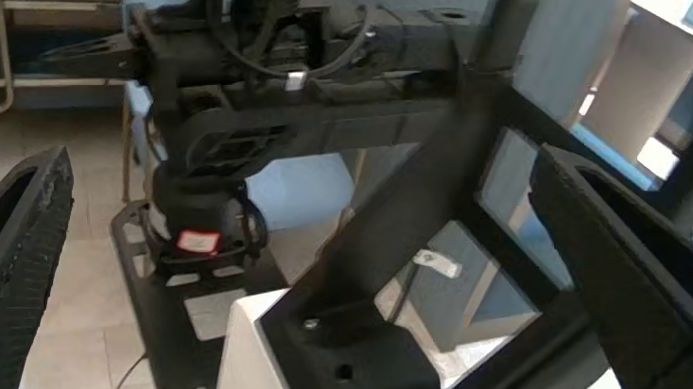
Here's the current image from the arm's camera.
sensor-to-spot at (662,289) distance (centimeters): 9.0
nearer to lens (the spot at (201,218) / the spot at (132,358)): spot at (201,218)
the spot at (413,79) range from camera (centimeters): 57.4
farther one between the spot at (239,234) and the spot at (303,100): spot at (239,234)
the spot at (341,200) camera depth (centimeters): 143.1
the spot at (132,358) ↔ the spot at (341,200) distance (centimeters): 74.5
